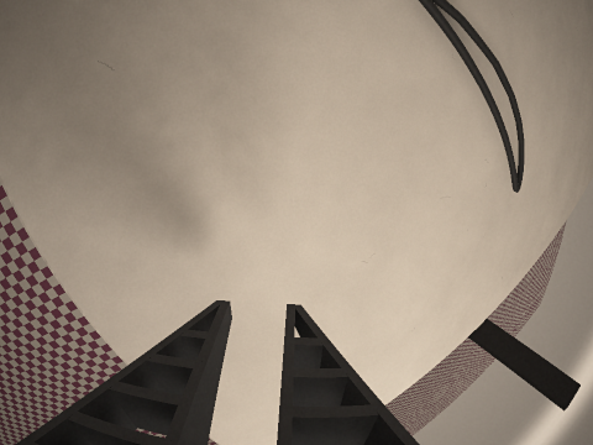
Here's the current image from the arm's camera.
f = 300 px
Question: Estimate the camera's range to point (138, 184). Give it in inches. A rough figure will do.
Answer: 3 in

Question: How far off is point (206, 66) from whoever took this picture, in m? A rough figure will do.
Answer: 0.07 m

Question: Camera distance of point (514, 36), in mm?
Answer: 125 mm

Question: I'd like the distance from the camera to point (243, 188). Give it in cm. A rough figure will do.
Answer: 9 cm

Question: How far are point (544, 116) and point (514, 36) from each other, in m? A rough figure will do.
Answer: 0.08 m

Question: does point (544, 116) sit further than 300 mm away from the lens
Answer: nope

